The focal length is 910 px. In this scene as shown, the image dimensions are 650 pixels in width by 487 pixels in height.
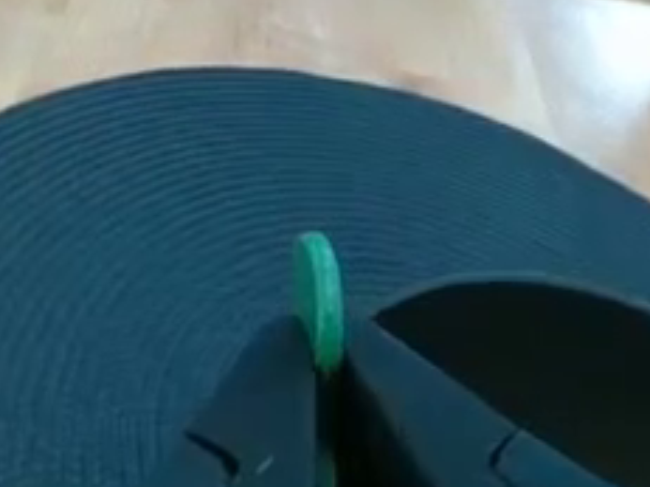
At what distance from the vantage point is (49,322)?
27.2cm

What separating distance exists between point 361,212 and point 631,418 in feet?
0.458

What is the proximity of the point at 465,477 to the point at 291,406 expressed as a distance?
0.018 m

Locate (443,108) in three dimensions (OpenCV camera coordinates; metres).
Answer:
(0.053, -0.062, 0.421)

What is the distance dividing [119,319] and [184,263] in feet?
0.113

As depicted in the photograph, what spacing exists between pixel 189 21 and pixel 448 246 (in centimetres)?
16.7

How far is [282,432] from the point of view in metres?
0.076

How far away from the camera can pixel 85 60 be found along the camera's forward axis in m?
0.376

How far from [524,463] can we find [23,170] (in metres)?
0.273

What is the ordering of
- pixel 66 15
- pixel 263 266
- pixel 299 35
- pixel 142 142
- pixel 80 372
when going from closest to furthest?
1. pixel 80 372
2. pixel 263 266
3. pixel 142 142
4. pixel 66 15
5. pixel 299 35

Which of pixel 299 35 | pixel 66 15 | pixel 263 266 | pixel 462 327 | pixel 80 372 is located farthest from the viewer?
pixel 299 35

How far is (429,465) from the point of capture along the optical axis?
0.071 meters

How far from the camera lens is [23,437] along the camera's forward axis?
0.243m

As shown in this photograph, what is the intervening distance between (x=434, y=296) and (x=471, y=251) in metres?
0.140

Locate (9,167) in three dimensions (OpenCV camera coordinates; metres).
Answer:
(-0.112, -0.027, 0.312)

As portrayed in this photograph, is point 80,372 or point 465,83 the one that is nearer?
point 80,372

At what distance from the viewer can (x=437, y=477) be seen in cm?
6.9

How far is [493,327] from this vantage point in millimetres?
230

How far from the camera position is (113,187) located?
0.321 metres

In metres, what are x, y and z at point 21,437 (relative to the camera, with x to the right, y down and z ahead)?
(-0.083, 0.053, 0.243)

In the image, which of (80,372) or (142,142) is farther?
(142,142)

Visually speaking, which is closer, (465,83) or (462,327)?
(462,327)

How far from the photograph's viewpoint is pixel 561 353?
9.36 inches
